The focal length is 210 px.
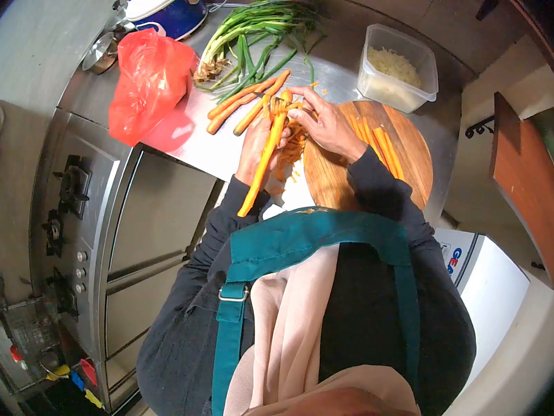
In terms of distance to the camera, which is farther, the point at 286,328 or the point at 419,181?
the point at 419,181

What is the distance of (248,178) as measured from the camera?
0.320 meters

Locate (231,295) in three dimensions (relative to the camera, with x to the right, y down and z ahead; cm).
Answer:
(-4.5, 8.7, 19.7)

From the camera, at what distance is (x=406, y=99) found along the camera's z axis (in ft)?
1.246

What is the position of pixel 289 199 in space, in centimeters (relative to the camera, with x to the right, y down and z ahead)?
(2.6, -1.8, 45.6)

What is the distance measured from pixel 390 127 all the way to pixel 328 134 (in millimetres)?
247

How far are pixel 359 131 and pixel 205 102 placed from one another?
1.269 ft

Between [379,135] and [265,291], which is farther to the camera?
[379,135]

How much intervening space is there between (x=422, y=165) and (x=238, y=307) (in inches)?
19.04

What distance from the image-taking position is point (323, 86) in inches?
17.88

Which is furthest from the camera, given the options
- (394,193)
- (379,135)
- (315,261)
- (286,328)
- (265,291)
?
(379,135)

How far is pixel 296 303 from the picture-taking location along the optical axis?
0.168 meters

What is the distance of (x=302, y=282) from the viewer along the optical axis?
0.609 ft

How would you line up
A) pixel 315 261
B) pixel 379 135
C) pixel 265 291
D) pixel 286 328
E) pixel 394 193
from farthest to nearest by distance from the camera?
pixel 379 135
pixel 394 193
pixel 315 261
pixel 265 291
pixel 286 328

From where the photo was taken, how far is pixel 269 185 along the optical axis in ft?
1.556

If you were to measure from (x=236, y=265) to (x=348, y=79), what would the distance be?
499 millimetres

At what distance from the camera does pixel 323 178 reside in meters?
0.439

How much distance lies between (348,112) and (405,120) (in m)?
0.148

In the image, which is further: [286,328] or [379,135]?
[379,135]

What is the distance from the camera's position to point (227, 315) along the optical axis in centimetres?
18.0

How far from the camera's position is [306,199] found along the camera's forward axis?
44.9 cm

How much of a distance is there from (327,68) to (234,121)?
27.9 centimetres

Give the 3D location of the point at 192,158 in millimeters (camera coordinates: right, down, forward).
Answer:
(-207, -121, 487)
